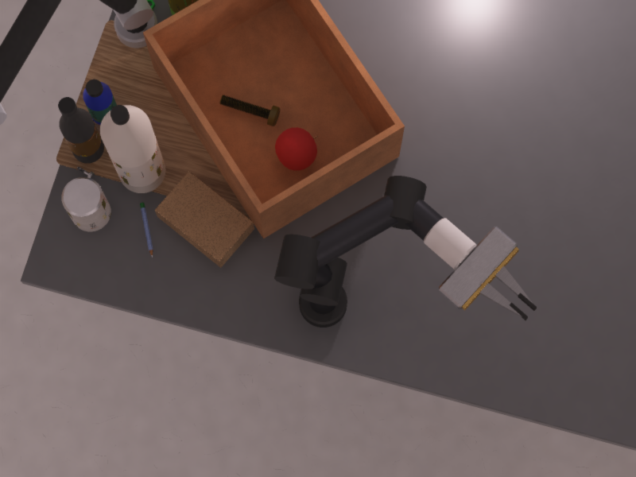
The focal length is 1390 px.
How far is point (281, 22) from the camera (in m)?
2.682
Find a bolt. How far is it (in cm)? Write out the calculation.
Position in the image: (253, 109)
Edge pixels: (221, 98), (277, 117)
Size in pixels = sqrt((277 - 221)^2 + (117 - 98)^2) = 59 px
True size ≈ 11.4 cm
Distance = focal length * true size / size in pixels = 1390 * 11.4 / 59 = 268.6 cm
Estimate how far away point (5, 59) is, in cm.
232.4
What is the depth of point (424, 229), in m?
2.293
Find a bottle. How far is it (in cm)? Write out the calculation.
Position in the image: (98, 99)
Edge pixels: (87, 106), (112, 94)
Size in pixels = sqrt((112 - 87)^2 + (106 - 94)^2) = 28 px
True size ≈ 5.1 cm
Distance = focal length * true size / size in pixels = 1390 * 5.1 / 28 = 253.2 cm
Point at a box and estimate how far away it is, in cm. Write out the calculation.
Position in the image: (204, 219)
Edge pixels: (170, 191), (238, 246)
Size in pixels = sqrt((238 - 170)^2 + (246 - 191)^2) = 87 px
True size ≈ 16.2 cm
Distance = focal length * true size / size in pixels = 1390 * 16.2 / 87 = 258.8 cm
